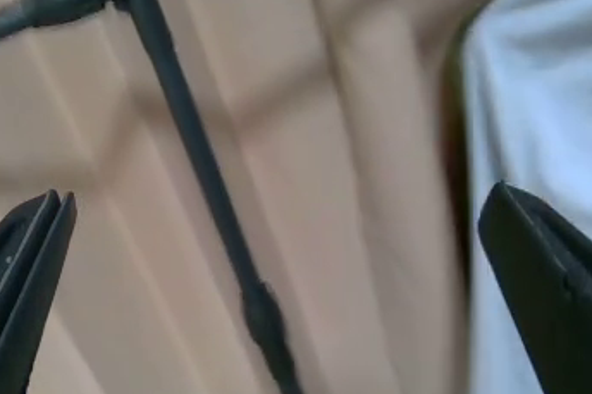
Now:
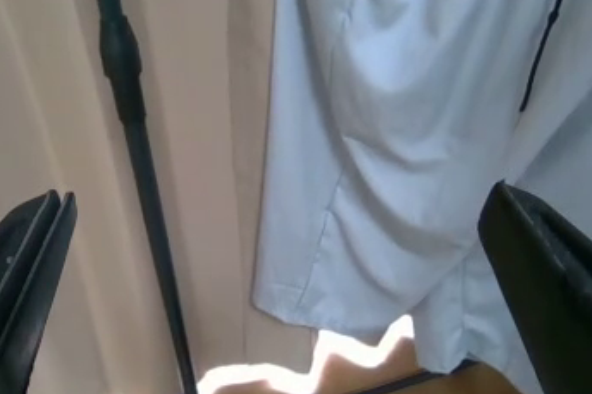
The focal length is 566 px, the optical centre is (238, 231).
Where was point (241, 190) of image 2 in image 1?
[390, 386]
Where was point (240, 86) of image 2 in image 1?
[370, 290]
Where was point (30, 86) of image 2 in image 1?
[168, 331]
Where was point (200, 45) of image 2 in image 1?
[323, 259]
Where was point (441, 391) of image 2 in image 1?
out of view
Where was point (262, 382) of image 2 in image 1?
out of view
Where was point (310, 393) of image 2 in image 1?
out of view
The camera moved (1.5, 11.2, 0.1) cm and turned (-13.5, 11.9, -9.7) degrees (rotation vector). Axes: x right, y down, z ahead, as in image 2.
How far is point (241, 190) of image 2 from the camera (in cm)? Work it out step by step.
In image 1: (390, 386)
Lens distortion: small
Corrected for the turn = (390, 386) rotated by (13.5, -11.9, 9.7) degrees = (250, 259)
Parallax in y = 259 − 190 = 69 px
Pixels from centre = 259 − 231 = 28 px
Depth = (focal length × move down − pixels from centre × move ahead) / parallax = (566 × 11.2 − 28 × 0.1) / 69 = (6339.2 − 2.8) / 69 = 6336.4 / 69 = 91.8 cm
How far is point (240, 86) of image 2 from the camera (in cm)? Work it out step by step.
In image 1: (370, 290)
Lens distortion: small
Corrected for the turn = (370, 290) rotated by (13.5, -11.9, 9.7) degrees = (250, 167)
Parallax in y = 167 − 86 = 81 px
Pixels from centre = 167 − 231 = -64 px
Depth = (focal length × move down − pixels from centre × move ahead) / parallax = (566 × 11.2 − (-64) × 0.1) / 81 = (6339.2 − (-6.4)) / 81 = 6345.6 / 81 = 78.3 cm
